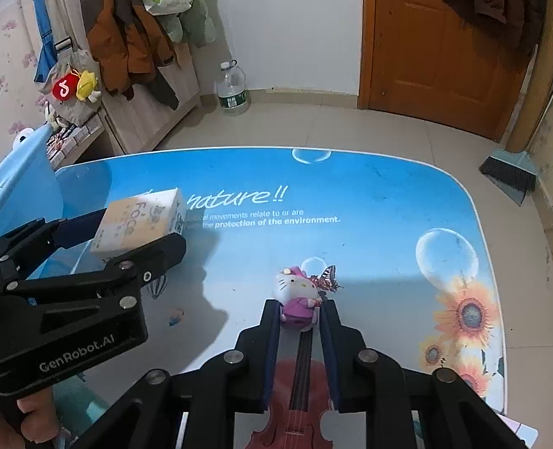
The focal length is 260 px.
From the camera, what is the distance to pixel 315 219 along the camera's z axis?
17.8cm

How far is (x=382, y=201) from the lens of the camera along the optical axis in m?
0.181

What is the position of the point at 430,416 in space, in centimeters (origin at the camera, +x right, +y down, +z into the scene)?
(4.2, 5.4, 4.7)

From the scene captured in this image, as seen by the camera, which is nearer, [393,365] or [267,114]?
[393,365]

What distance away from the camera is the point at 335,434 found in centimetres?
9.2

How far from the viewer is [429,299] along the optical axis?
0.129m

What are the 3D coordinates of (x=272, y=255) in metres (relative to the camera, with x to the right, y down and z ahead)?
(-0.002, 0.020, 0.164)

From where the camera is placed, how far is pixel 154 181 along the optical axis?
0.233 metres

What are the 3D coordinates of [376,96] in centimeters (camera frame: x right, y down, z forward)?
(53.6, -72.0, 122.4)

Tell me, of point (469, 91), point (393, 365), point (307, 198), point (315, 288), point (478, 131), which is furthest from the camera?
point (478, 131)

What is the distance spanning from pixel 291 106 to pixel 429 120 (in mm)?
811

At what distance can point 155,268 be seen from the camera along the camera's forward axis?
0.123 meters

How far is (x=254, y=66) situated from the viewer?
4.281 ft

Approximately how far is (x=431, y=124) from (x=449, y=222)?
54.55 inches

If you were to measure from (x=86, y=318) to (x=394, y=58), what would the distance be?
1445 mm

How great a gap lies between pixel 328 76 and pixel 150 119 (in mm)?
984

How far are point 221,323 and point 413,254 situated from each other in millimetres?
128

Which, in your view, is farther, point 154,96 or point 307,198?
point 154,96

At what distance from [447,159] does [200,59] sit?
150.5 cm

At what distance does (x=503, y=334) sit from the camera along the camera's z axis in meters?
0.102

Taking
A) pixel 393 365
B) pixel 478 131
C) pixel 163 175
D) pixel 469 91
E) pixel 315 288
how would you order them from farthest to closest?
pixel 478 131
pixel 469 91
pixel 163 175
pixel 315 288
pixel 393 365

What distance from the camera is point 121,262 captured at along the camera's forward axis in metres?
0.105

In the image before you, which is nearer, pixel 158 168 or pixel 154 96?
pixel 158 168
